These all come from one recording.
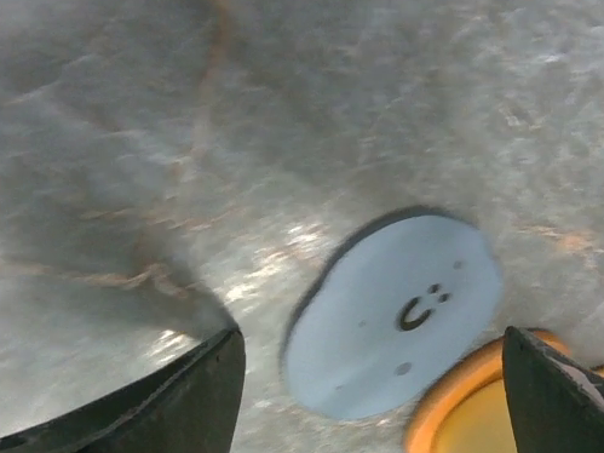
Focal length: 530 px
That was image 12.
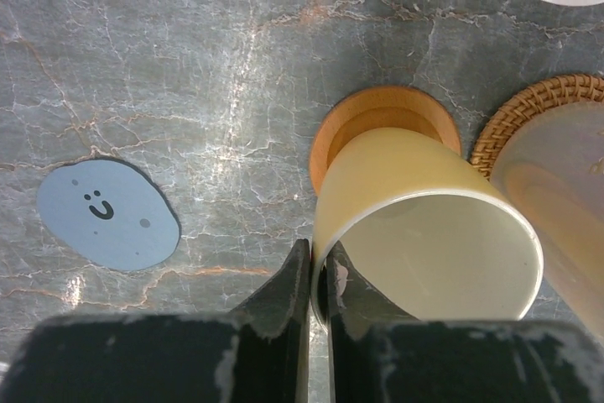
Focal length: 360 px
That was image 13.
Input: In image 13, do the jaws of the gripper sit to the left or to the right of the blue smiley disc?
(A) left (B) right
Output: (B)
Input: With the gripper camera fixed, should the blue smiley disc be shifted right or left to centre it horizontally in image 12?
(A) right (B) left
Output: (B)
